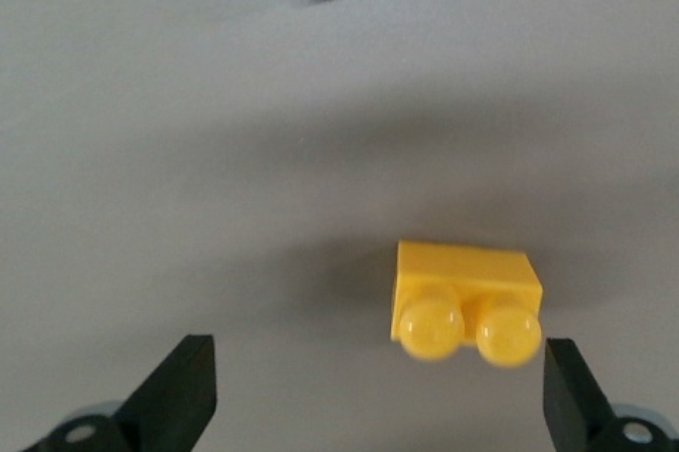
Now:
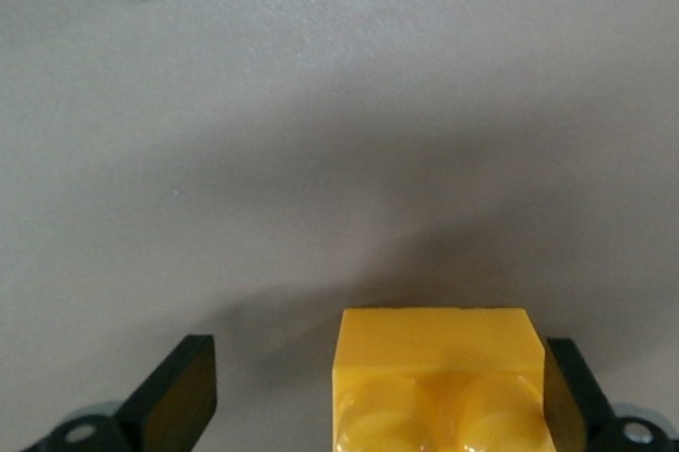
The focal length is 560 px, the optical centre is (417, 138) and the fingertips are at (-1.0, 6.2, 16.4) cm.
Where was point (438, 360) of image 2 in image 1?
[467, 276]
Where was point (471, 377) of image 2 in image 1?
[488, 289]
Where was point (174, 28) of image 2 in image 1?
[320, 28]
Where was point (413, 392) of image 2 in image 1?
[450, 293]
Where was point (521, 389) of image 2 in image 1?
[521, 300]
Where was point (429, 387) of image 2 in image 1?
[460, 292]
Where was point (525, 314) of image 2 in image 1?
[526, 258]
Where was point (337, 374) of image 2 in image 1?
[400, 277]
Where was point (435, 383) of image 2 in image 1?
[464, 290]
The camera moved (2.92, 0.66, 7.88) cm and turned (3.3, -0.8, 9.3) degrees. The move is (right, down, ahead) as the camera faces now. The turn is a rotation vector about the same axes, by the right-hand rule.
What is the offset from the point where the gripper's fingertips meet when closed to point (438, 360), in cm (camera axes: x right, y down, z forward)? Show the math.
In image 1: (467, 276)
Lens distortion: small
Corrected for the turn = (467, 276) rotated by (-3.3, 0.8, -9.3) degrees = (500, 300)
Parallax in x = 500 - 438 = 62 px
Pixels from centre = 500 - 417 = 83 px
Depth = (focal length * move right - pixels from centre * move ahead) / parallax = (560 * 2.92 - 83 * 7.88) / 62 = (1635.2 - 654.04) / 62 = 981.16 / 62 = 15.8 cm
Right of the camera = (x - centre x) * depth / focal length = (438 - 417) * 15.8 / 560 = 0.6 cm
Down from the camera = (y - centre y) * depth / focal length = (360 - 138) * 15.8 / 560 = 6.3 cm
From the fingertips = (right, down, depth) - fingertips = (0.6, 6.3, 15.8) - (-1.0, 6.2, 16.4) = (1.6, 0.1, -0.6) cm
Between the fingers? yes
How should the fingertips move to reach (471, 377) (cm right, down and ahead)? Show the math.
In image 1: (488, 289)
Lens distortion: small
Corrected for the turn = (488, 289) rotated by (-3.3, 0.8, -9.3) degrees = (524, 310)
Parallax in y = 310 - 377 = -67 px
Pixels from centre = 310 - 138 = 172 px
Depth = (focal length * move down - pixels from centre * move ahead) / parallax = (560 * 0.66 - 172 * 7.88) / (-67) = (369.6 - 1355.36) / (-67) = -985.76 / (-67) = 14.7 cm
Right of the camera = (x - centre x) * depth / focal length = (471 - 417) * 14.7 / 560 = 1.4 cm
Down from the camera = (y - centre y) * depth / focal length = (377 - 138) * 14.7 / 560 = 6.3 cm
From the fingertips = (right, down, depth) - fingertips = (1.4, 6.3, 14.7) - (-1.0, 6.2, 16.4) = (2.4, 0.1, -1.7) cm
Between the fingers? maybe
